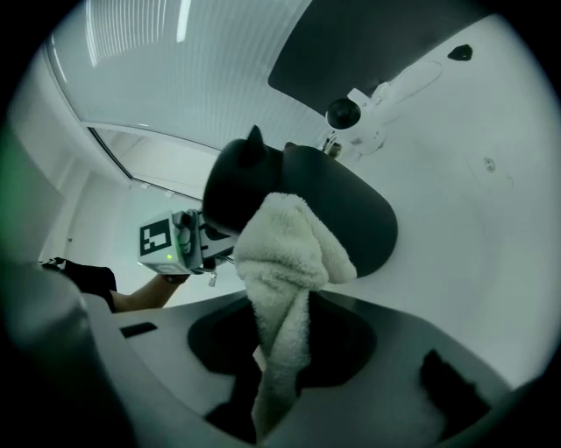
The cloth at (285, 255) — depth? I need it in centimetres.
8.1
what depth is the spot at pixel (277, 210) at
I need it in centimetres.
8.7
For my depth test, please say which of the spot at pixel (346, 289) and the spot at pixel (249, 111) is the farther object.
spot at pixel (249, 111)
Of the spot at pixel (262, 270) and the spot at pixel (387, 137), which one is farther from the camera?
spot at pixel (387, 137)
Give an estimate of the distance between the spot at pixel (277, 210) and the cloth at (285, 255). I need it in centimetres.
2.9
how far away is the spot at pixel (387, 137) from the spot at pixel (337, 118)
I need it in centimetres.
10.2
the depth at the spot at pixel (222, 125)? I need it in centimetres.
44.8
